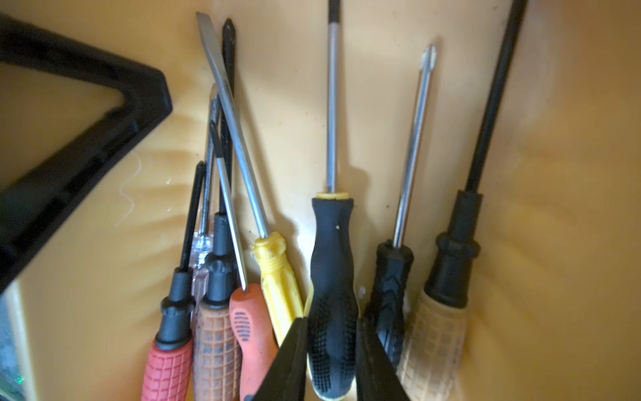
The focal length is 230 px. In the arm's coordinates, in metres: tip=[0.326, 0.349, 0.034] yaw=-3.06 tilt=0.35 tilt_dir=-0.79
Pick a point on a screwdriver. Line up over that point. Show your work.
Screwdriver: pixel (435, 336)
Where the gripper would land: (325, 329)
Gap right in the image ≈ 0.044 m
Gap up in the image ≈ 0.001 m
Image right, in the arm's axes = (cos(yaw), sin(yaw)) = (cos(-3.06), sin(-3.06)) = (-0.997, -0.082)
Image up, in the arm's axes = (-sin(yaw), cos(yaw)) = (0.082, -0.997)
Move = gap right × image right + gap up × image up = 0.044 × (-0.997, -0.082) + 0.001 × (0.082, -0.997) = (-0.044, -0.005) m
Goal = tip + move = (0.326, 0.349) + (-0.044, -0.005) = (0.282, 0.344) m
Distance to move = √((-0.044)² + (-0.005)²) = 0.044 m
Lined up before moving (within 0.02 m)? 0.044 ≥ 0.02, so no
